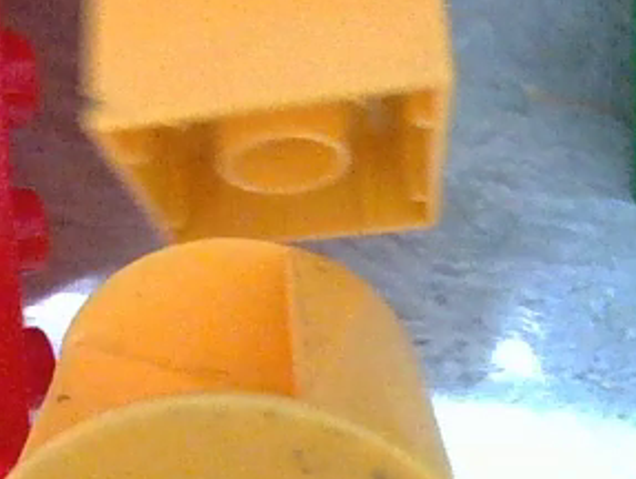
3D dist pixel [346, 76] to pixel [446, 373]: 0.055 m
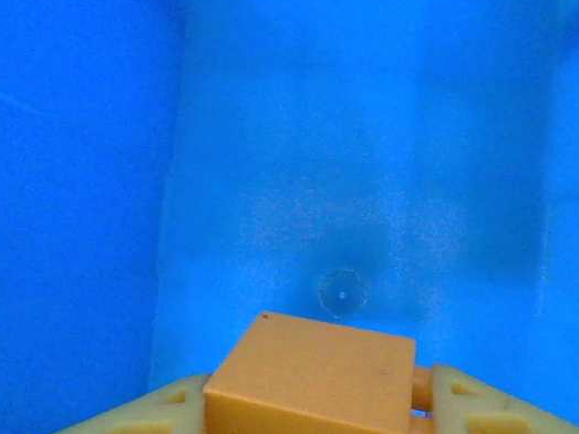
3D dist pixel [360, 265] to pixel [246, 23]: 0.091 m
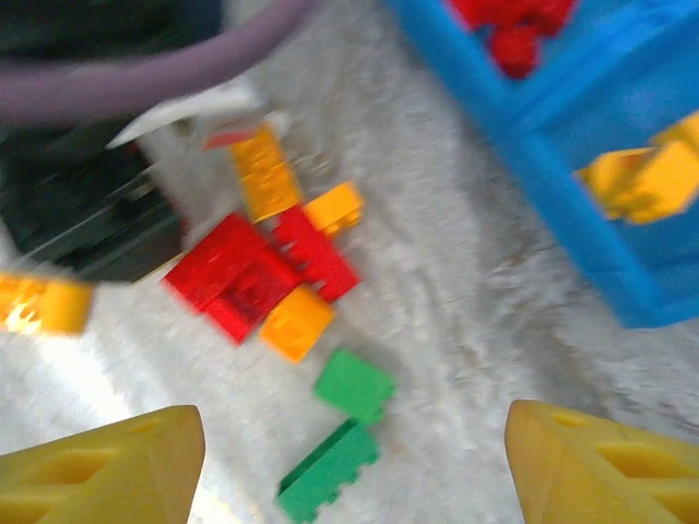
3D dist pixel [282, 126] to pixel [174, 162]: 0.080 m
